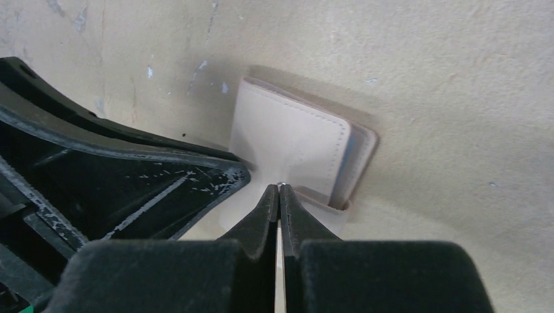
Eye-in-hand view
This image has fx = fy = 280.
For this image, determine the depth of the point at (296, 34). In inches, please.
5.8 in

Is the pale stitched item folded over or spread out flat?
It is folded over, with one layer lying on top of another.

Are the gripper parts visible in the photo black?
Yes, the gripper parts in view are mostly black.

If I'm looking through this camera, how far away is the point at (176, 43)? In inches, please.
7.4 in

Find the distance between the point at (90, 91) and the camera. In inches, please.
10.1 in

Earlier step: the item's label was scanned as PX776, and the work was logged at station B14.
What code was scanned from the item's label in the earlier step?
The scanned label code was PX776.

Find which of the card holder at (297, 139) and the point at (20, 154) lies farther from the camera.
The card holder at (297, 139)

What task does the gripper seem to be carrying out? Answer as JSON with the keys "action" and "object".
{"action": "reaching for or handling", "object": "pale wallet-like item"}

